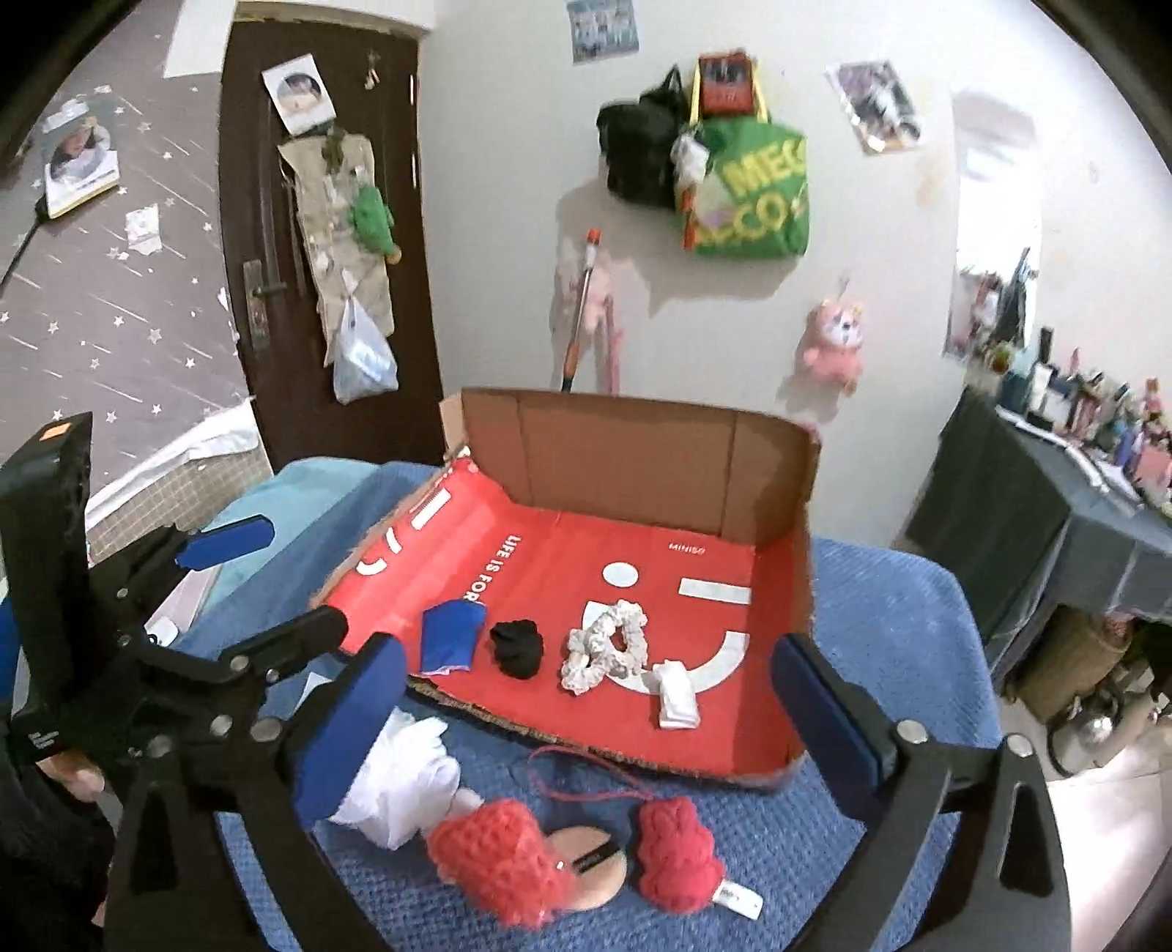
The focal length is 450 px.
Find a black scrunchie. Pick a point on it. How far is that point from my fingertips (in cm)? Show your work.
Where the fingertips would meet: pixel (591, 632), depth ≈ 12.9 cm
Black scrunchie: pixel (516, 646), depth ≈ 30.6 cm
Forward = object depth − fingertip depth = 30.6 − 12.9 = 17.7 cm
Right of the fingertips ≈ -5.2 cm
Down from the fingertips ≈ 6.2 cm
Straight-line distance = √(forward² + right² + down²) = √(17.7² + (-5.2)² + 6.2²) = 19.5 cm
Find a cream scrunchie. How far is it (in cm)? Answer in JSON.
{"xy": [609, 645], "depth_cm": 31.0}
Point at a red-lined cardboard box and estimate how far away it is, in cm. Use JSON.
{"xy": [556, 556], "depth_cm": 43.0}
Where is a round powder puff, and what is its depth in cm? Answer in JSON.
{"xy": [586, 868], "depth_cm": 19.2}
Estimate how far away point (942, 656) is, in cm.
28.9
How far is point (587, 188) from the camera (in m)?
1.085
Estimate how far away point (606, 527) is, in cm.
46.4
